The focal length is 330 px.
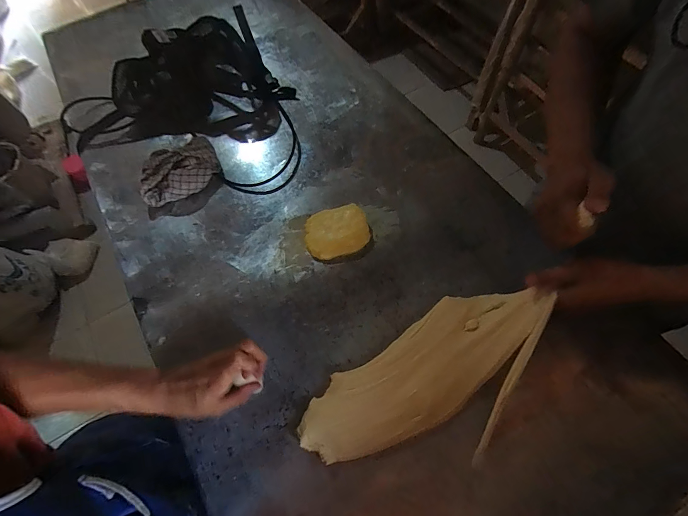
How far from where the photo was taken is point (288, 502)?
1.324 feet

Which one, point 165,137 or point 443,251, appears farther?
point 165,137

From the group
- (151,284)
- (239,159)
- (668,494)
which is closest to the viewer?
(668,494)

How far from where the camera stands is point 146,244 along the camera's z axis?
569mm

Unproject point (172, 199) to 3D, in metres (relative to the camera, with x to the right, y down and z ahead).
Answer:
(-0.313, -0.107, 0.606)

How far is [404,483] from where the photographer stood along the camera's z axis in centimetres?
40.9

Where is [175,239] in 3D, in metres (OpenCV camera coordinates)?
(-0.294, -0.033, 0.580)

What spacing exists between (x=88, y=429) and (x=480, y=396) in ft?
1.750

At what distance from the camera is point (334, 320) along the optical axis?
495mm

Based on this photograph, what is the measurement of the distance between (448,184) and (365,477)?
483 millimetres

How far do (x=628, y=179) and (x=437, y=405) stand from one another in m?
0.392

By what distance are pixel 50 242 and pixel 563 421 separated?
2115 millimetres

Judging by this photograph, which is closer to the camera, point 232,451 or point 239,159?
point 232,451

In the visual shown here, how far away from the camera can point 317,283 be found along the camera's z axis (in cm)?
52.2

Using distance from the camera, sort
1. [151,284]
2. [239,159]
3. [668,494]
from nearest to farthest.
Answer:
[668,494]
[151,284]
[239,159]

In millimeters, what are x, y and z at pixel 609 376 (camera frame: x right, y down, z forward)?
(358, 160, 448)

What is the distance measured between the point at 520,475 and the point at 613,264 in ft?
0.907

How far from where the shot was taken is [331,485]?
409 mm

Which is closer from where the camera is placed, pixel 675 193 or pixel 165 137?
pixel 675 193

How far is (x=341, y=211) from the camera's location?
56.1 cm

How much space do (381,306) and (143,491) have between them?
358mm

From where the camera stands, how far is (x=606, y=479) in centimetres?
39.3

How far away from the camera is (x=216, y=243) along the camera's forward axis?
57.6 centimetres
